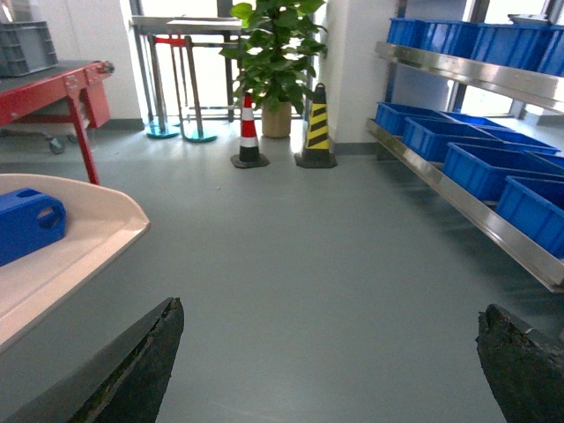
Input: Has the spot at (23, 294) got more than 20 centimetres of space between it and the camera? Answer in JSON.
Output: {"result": true}
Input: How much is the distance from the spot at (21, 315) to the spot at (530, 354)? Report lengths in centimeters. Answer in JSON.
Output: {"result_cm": 28.2}
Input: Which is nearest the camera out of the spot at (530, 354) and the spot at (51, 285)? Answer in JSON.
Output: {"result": "spot at (530, 354)"}
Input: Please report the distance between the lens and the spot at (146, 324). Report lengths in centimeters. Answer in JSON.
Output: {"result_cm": 8.5}
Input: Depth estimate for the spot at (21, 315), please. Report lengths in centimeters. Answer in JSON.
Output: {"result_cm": 23.5}
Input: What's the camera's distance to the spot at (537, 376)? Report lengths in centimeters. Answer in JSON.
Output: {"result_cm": 7.6}
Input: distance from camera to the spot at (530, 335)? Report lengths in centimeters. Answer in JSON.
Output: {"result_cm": 8.0}
